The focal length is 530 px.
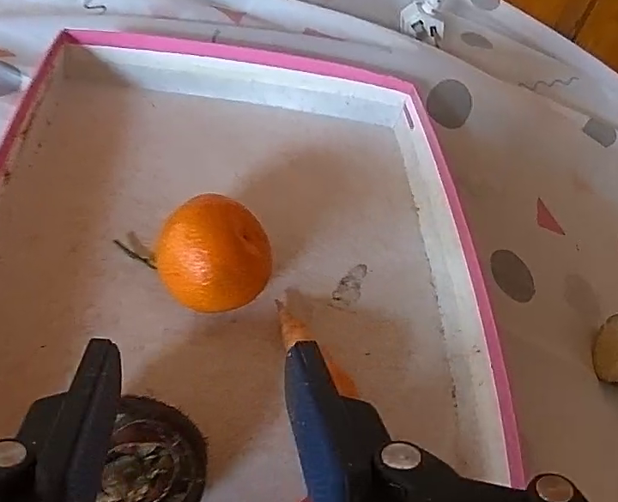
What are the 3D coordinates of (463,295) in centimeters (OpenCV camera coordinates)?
(6.3, 1.8, 20.8)

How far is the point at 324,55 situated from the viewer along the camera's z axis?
0.286 meters

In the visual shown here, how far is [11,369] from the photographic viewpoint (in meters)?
0.153

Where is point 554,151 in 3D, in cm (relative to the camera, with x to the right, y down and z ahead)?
(17.1, -6.4, 33.1)

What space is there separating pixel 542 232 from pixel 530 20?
239 millimetres

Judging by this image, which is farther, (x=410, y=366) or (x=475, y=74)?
(x=475, y=74)

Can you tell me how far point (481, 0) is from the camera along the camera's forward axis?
41.2 cm

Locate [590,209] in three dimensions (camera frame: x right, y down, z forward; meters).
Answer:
(0.194, -0.024, 0.324)

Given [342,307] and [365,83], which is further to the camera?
[365,83]

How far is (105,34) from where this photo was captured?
0.232 m

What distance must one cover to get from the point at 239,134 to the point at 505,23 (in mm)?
305

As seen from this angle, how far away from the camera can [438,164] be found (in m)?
0.239

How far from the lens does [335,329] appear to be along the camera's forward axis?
0.203 metres

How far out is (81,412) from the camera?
80mm

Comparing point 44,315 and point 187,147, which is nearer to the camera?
point 44,315

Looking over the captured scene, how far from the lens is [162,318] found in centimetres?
18.3

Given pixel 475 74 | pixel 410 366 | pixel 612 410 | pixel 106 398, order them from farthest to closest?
pixel 475 74 → pixel 612 410 → pixel 410 366 → pixel 106 398

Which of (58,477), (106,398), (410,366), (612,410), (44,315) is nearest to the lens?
(58,477)

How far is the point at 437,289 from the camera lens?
0.227m

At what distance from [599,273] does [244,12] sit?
0.908 ft

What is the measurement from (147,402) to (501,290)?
176 mm

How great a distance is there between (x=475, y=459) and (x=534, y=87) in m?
0.319

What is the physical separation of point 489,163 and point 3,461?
0.297m
